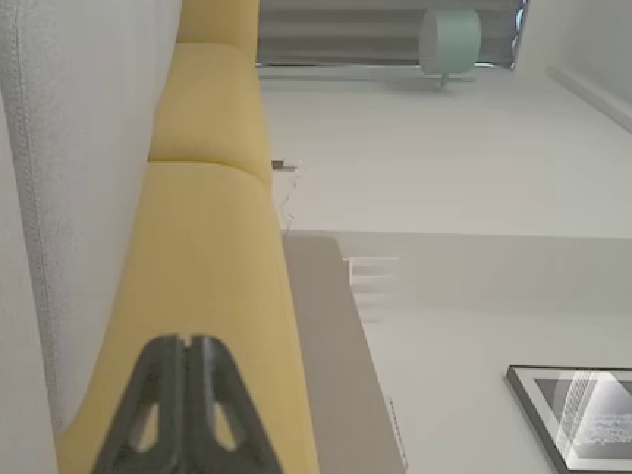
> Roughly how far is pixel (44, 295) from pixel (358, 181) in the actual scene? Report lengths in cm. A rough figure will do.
187 centimeters
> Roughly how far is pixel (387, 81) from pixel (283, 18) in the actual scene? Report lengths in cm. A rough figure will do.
67 centimeters
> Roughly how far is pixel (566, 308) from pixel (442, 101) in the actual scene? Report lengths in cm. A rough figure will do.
134 centimeters
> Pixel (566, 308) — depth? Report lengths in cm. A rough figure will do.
237 centimeters
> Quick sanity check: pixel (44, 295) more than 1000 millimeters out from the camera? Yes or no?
No
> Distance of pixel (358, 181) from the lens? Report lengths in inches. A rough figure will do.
99 inches
